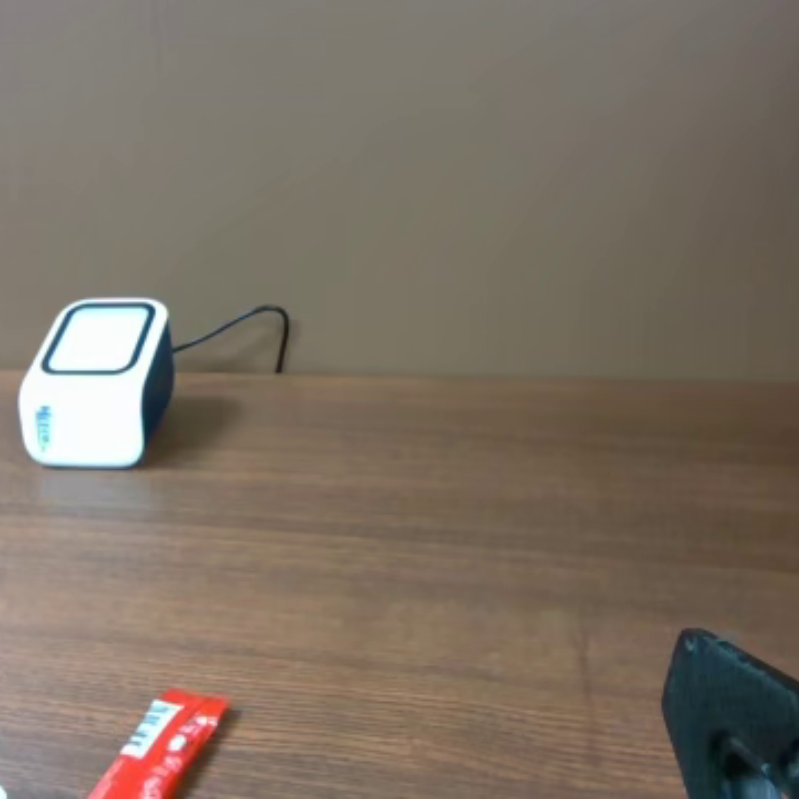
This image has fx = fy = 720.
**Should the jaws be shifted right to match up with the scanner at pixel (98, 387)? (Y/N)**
N

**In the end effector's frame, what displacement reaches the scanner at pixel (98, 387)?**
left: 154 mm, down: 127 mm, forward: 379 mm

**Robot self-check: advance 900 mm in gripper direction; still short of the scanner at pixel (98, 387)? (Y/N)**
N

